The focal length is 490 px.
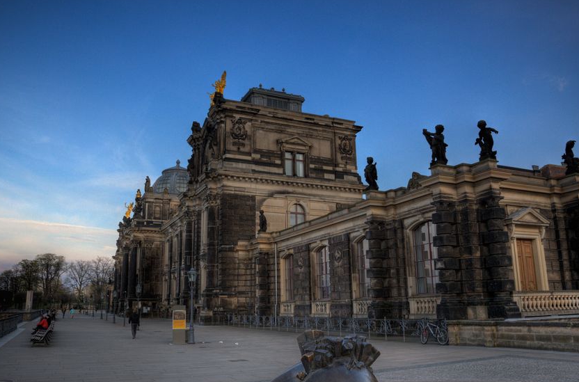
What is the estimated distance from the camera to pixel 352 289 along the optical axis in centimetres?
2620

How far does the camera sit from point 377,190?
2425cm

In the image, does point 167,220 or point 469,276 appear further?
point 167,220

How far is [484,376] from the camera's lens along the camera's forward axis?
10.6 metres

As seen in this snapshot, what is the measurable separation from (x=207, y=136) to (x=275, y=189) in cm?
930

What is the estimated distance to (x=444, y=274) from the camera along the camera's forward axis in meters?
19.2

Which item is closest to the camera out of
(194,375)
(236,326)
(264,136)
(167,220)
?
(194,375)

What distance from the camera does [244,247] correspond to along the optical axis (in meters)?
38.7

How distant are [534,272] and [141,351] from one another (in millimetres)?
15986

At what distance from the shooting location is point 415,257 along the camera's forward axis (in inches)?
892

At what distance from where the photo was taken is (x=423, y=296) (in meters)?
21.7

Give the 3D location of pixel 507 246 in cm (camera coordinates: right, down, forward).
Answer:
(840, 215, 1928)

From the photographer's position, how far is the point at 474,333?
1744 cm

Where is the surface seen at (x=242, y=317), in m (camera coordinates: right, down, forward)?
(-3.60, 9.66, 37.49)

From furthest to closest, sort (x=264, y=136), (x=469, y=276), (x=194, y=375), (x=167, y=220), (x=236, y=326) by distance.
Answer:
(x=167, y=220) > (x=264, y=136) > (x=236, y=326) > (x=469, y=276) > (x=194, y=375)

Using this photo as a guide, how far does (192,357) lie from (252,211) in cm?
2417

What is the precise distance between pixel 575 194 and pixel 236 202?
80.6ft

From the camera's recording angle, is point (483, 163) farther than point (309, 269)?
No

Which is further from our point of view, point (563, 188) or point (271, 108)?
point (271, 108)

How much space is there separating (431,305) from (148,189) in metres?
55.7

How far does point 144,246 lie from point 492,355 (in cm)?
5725

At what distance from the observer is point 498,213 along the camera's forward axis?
61.9 feet

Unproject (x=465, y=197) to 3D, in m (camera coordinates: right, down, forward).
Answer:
(6.92, 0.25, 19.61)
